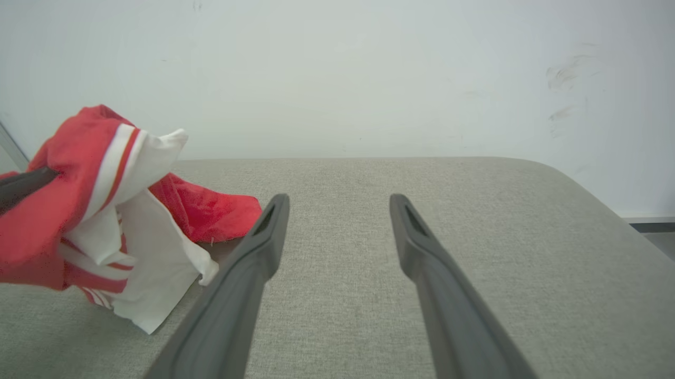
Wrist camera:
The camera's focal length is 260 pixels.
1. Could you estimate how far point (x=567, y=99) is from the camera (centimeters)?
The depth is 52.9 cm.
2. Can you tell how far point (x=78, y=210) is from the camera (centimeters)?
It's roughly 13.3 cm from the lens.
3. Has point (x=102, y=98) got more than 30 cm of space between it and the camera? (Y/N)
Y.
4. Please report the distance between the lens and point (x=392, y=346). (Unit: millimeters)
About 188 mm from the camera.
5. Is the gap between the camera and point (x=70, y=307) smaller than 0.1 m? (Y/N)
N.
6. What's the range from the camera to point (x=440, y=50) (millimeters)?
I'd estimate 493 mm.
